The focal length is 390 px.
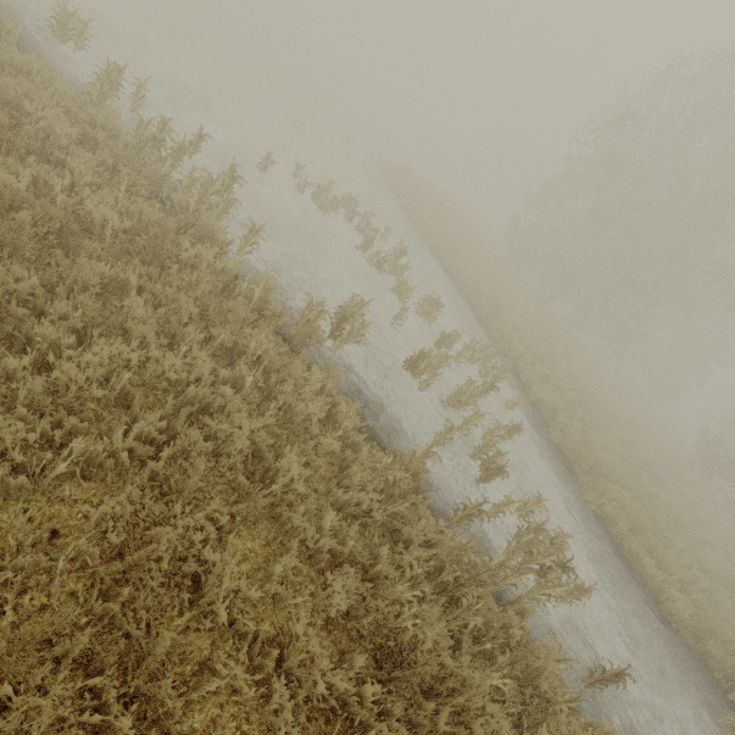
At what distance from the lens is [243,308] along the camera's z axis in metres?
5.43

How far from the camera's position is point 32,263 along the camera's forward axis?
4.17 metres

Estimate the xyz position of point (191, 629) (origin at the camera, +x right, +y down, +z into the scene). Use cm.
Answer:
(-141, 209, 314)

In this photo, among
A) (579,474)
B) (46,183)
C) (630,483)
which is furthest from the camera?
(630,483)

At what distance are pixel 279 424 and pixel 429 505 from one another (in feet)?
9.23

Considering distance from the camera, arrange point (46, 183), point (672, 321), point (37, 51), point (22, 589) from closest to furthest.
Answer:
point (22, 589) < point (46, 183) < point (37, 51) < point (672, 321)

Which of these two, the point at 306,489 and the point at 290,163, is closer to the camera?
the point at 306,489

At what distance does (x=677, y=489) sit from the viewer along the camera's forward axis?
18029 millimetres

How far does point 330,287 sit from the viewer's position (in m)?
9.25

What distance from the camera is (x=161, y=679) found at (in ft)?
8.54

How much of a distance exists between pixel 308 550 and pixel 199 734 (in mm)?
1694

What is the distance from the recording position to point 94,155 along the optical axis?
5691 millimetres

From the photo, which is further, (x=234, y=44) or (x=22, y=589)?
(x=234, y=44)

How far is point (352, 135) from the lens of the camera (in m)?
25.6

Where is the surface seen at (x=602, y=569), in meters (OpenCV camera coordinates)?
(5.34, 4.59, 9.06)

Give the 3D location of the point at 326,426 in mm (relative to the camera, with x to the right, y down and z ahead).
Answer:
(-594, 829, 5560)

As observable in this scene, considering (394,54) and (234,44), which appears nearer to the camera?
(234,44)

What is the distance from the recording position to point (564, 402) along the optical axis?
13787 millimetres

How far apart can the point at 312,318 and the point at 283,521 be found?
10.4 ft

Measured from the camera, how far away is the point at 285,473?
4.33 metres
